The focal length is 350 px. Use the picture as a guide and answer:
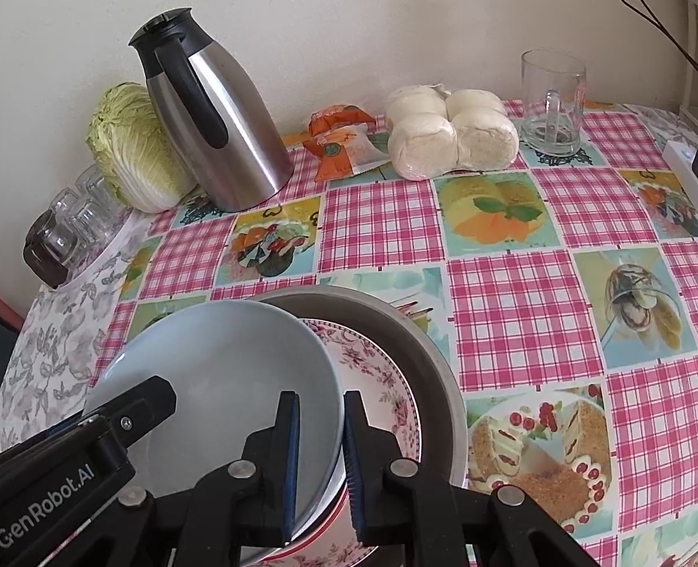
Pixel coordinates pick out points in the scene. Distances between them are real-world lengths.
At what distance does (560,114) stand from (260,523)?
408 mm

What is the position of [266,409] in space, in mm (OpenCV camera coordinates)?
(-33, 51, 134)

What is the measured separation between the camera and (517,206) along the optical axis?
1.077 ft

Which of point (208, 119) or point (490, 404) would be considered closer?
point (490, 404)

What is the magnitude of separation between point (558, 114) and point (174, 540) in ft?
1.381

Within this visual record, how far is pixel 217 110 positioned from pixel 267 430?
1.048 ft

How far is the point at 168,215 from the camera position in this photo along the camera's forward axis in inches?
19.60

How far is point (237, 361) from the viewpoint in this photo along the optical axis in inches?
5.80

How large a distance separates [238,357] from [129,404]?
0.054 m

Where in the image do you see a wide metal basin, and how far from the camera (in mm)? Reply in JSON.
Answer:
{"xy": [436, 370], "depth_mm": 201}

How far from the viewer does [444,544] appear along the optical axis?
5.0cm

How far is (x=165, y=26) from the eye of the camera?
0.260 m

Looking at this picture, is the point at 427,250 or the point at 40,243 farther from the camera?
the point at 40,243

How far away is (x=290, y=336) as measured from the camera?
0.441ft

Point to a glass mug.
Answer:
[552,103]

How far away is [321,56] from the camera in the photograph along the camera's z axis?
0.457 metres

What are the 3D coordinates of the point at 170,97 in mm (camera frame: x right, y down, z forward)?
(-192, -214, 319)

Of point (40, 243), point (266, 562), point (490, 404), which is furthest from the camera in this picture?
point (40, 243)

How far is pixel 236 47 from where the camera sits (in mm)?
434
